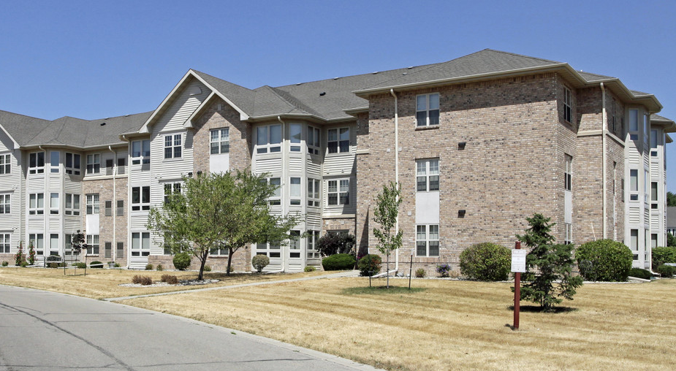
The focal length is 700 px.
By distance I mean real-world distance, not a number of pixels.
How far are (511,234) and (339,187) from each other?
12.6m

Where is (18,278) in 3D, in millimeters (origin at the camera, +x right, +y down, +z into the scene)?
(-16067, 4690, 34571)

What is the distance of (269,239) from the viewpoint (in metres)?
34.1

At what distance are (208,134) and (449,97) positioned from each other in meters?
15.9

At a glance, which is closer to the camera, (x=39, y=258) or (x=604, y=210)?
(x=604, y=210)

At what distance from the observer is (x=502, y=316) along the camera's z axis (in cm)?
1843

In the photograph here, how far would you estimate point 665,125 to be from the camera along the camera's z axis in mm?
41538

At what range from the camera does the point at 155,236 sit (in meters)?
45.0

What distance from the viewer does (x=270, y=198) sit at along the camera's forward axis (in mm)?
39638

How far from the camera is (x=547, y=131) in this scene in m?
30.3

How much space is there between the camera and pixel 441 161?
107 feet

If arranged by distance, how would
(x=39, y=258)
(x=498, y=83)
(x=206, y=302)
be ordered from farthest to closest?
(x=39, y=258)
(x=498, y=83)
(x=206, y=302)

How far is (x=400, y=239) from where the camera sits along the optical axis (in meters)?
24.4

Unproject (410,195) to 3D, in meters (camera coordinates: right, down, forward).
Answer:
(3.40, 0.47, 33.31)

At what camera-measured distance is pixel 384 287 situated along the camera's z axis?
84.1ft

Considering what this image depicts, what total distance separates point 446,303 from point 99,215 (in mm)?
35603

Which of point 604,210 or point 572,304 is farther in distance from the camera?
point 604,210

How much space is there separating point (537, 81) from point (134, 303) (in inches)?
752

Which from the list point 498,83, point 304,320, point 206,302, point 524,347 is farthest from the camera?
point 498,83

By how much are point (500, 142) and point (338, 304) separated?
1346 cm

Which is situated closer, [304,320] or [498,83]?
[304,320]

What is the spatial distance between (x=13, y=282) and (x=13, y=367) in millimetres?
23925

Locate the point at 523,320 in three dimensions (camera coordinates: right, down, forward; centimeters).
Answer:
(452, 331, 1737)
